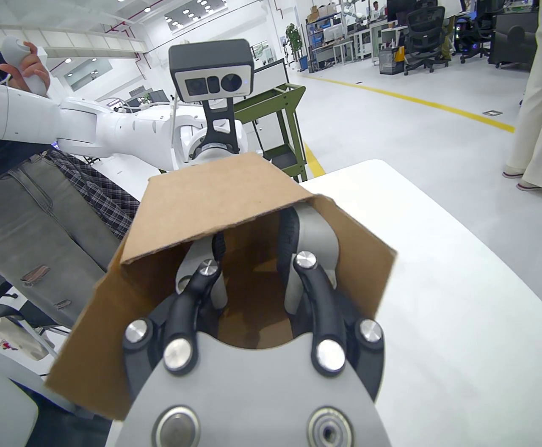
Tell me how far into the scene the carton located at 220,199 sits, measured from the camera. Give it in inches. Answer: 4.0 in
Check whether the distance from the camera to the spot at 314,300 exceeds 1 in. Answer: Yes
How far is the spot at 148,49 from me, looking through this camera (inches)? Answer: 181.8 in
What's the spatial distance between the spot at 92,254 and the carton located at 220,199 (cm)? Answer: 74.1 cm
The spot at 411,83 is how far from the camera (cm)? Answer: 240.8 cm
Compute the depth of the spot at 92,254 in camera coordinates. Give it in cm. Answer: 60.7 cm
